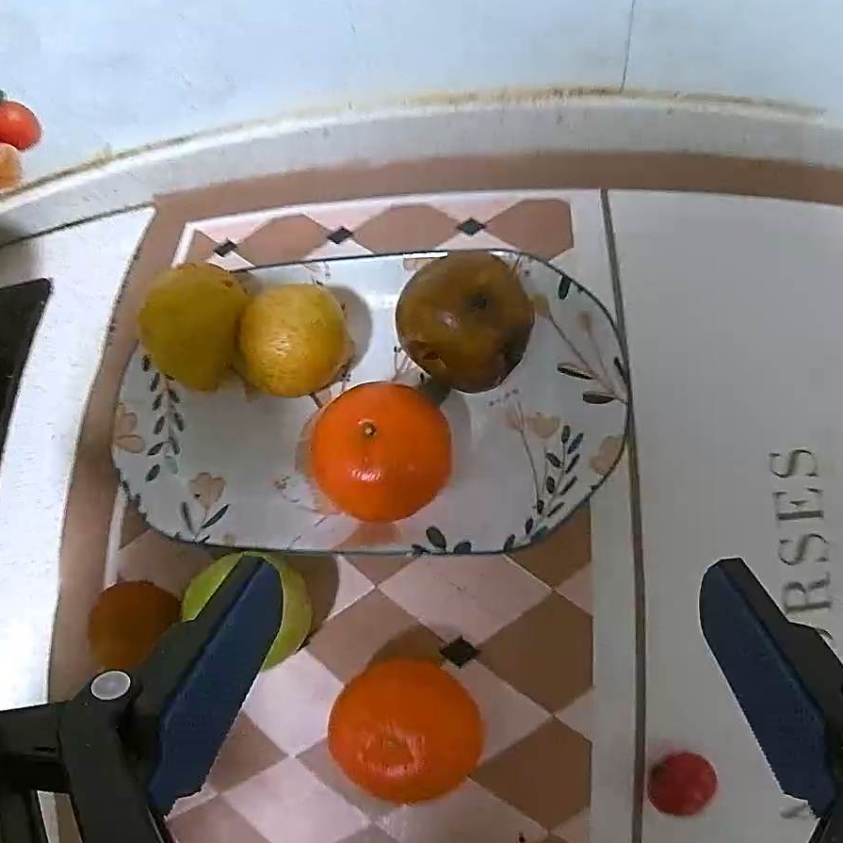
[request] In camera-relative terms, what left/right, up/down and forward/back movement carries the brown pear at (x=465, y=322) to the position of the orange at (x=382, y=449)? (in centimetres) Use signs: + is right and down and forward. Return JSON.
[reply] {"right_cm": -3.3, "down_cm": 5.2, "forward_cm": -0.7}
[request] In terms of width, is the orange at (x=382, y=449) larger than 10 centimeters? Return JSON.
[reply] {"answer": false}
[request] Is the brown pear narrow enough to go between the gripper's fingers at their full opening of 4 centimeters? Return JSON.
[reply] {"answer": false}
